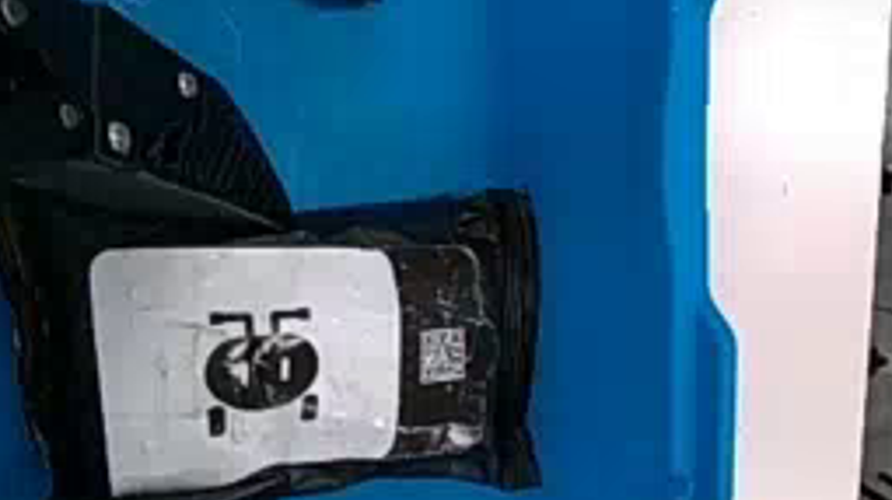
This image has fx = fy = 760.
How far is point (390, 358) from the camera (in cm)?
18.7
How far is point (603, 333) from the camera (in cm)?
21.3
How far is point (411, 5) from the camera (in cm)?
21.1
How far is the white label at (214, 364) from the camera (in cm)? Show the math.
Physical span ≈ 6.4 cm
Edges: (101, 374), (397, 350)
Apparent span = √((397 − 101)² + (374 − 350)²) = 297 px
Depth = focal length × physical span / apparent span = 760 × 6.4 / 297 = 16.4 cm
